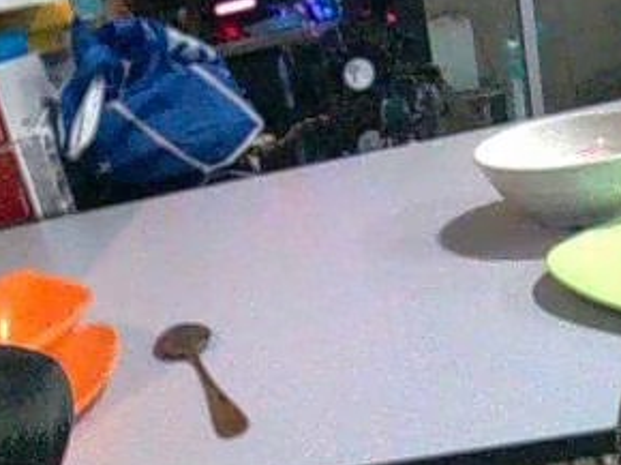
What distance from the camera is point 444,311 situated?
565mm

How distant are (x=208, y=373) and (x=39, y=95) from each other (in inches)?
30.22

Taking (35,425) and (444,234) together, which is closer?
(35,425)

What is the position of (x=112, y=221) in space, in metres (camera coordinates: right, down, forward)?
(-0.228, -0.012, 1.005)

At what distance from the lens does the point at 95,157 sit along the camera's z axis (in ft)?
3.780

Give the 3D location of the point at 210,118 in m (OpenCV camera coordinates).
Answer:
(-0.130, -0.147, 1.161)

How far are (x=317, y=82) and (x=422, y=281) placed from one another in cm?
77.4

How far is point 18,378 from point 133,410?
458 mm

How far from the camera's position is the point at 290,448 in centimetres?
44.6

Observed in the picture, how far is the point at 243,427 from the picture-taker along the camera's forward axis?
47.9 cm

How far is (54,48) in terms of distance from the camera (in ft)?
4.040

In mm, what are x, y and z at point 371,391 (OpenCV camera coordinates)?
(35, 89, 487)

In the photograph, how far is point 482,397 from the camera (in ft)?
1.485

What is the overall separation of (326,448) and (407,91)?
922 millimetres

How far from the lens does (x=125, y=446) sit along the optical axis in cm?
48.6

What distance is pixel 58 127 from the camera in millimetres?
1161

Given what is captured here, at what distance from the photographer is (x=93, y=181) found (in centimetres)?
116.9

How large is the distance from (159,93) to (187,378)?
67.7 cm

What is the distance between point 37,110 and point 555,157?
737mm
